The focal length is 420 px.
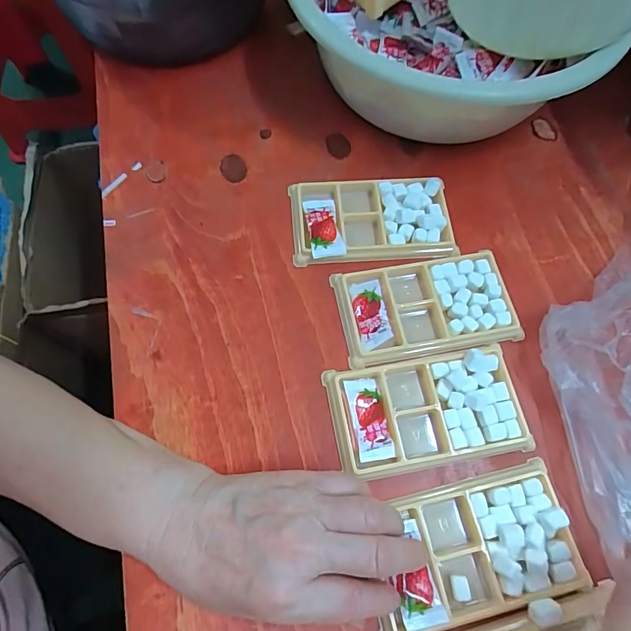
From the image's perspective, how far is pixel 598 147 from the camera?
0.41 meters

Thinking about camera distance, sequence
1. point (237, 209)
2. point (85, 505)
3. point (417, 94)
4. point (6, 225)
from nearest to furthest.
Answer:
point (85, 505) → point (417, 94) → point (237, 209) → point (6, 225)

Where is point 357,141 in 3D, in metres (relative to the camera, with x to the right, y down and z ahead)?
(0.040, -0.166, 0.402)

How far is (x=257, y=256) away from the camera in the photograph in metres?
0.35

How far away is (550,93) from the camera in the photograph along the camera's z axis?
1.040 feet

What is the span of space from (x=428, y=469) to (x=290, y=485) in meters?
0.11

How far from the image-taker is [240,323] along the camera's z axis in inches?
13.16

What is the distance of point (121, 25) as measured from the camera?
1.206 feet

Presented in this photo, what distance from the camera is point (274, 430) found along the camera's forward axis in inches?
11.90

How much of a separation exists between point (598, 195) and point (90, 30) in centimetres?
49.9

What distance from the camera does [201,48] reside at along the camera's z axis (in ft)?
1.40

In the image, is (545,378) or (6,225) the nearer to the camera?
(545,378)

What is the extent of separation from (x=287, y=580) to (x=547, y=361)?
0.23 m

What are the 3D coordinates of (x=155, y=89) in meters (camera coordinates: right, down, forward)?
(-0.160, -0.226, 0.422)

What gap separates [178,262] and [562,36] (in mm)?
335

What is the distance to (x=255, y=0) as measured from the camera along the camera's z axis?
1.302 ft

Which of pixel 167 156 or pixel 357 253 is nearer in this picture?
pixel 357 253

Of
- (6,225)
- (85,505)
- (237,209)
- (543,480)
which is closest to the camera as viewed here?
(85,505)

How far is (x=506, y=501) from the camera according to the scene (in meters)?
0.28

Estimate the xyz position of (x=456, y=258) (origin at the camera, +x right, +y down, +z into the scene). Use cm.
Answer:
(11.5, -4.7, 34.5)

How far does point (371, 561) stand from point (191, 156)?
1.166 ft

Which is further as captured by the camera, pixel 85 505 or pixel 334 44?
pixel 334 44

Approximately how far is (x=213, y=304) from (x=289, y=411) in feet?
0.34
